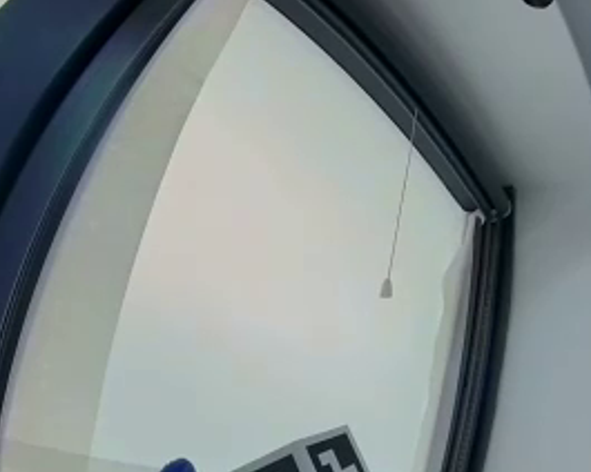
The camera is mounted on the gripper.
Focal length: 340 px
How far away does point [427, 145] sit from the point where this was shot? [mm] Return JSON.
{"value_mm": 700}
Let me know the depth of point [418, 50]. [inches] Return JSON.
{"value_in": 26.1}
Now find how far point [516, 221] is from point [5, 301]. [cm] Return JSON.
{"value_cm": 100.7}
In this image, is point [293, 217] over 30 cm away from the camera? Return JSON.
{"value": true}
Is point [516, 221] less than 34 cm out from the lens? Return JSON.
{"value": false}
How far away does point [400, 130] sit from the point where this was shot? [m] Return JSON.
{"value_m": 0.712}
